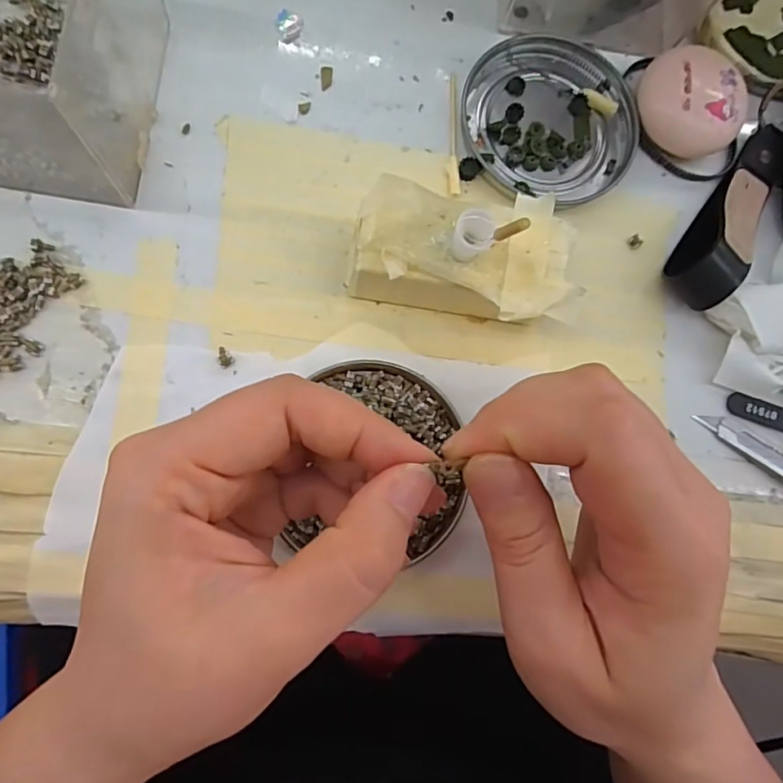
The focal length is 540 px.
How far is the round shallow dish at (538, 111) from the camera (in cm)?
24.4
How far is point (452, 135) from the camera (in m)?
0.238
